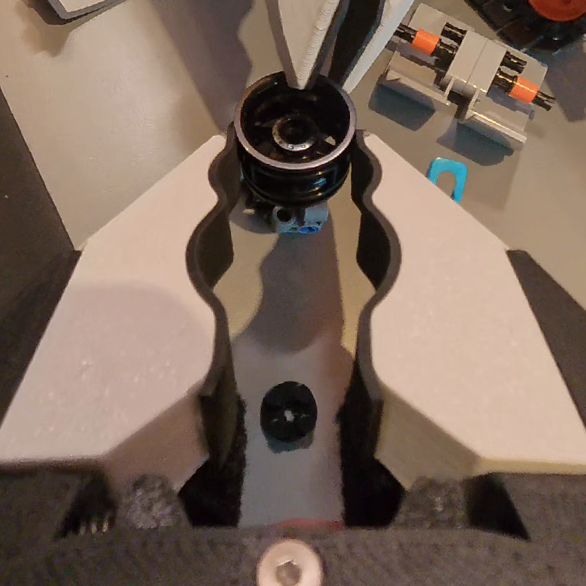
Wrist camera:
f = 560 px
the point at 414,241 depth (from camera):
9.5 centimeters
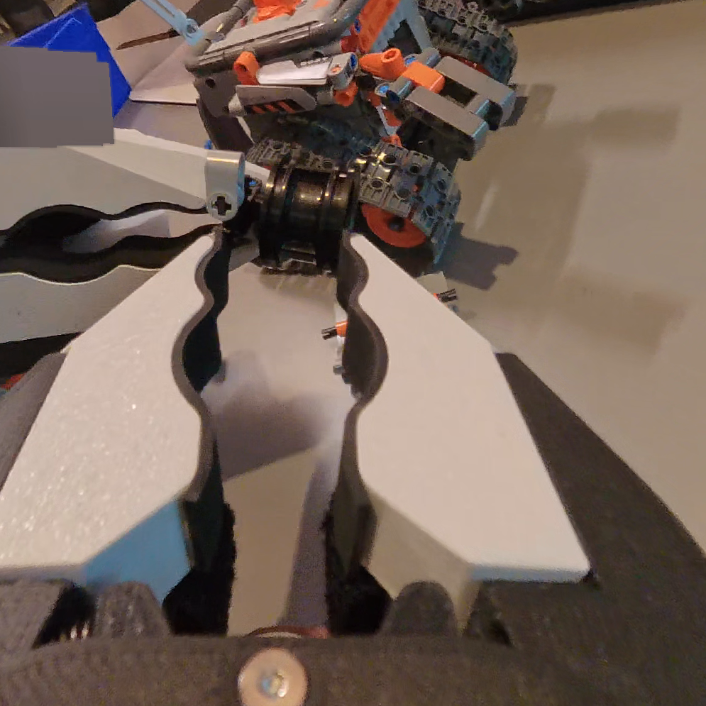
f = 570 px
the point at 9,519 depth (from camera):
6.5 centimeters
